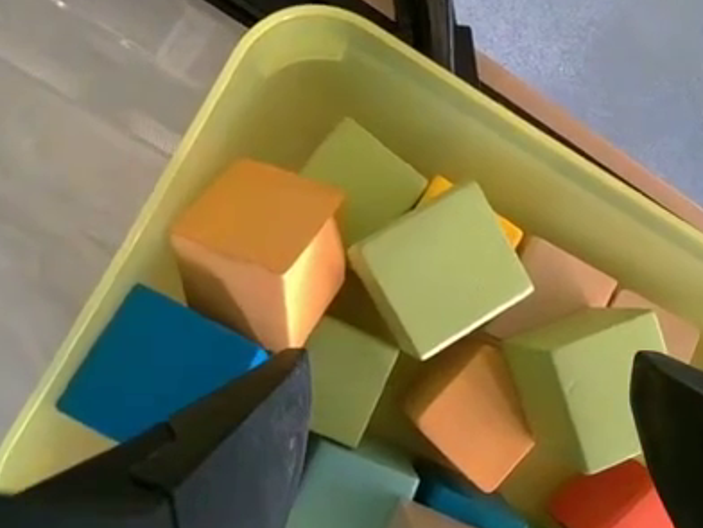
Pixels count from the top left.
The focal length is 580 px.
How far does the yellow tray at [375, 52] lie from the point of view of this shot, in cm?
12.9cm

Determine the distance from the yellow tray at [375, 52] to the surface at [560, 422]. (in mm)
93mm

